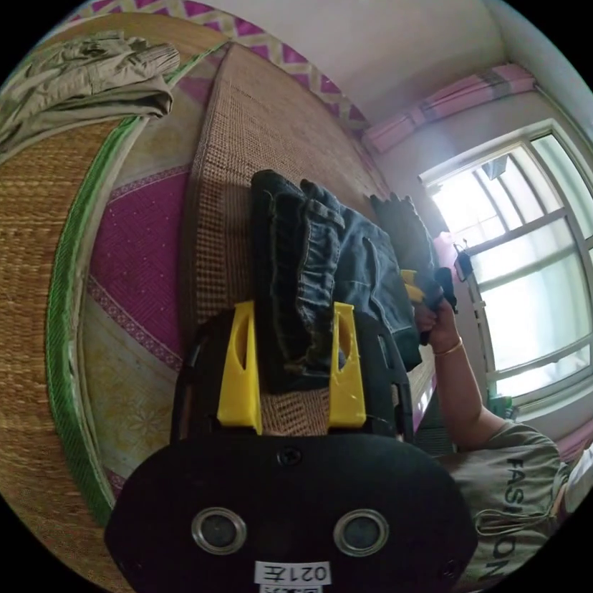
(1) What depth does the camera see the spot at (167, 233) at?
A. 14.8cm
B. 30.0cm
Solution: A
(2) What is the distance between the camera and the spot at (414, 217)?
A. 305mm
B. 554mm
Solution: B
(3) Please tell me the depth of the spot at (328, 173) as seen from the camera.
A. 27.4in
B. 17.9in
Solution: B
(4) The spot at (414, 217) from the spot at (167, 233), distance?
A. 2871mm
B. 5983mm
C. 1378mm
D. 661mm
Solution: D
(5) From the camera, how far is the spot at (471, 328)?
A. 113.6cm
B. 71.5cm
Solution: A
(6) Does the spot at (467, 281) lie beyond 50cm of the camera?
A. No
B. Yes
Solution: B
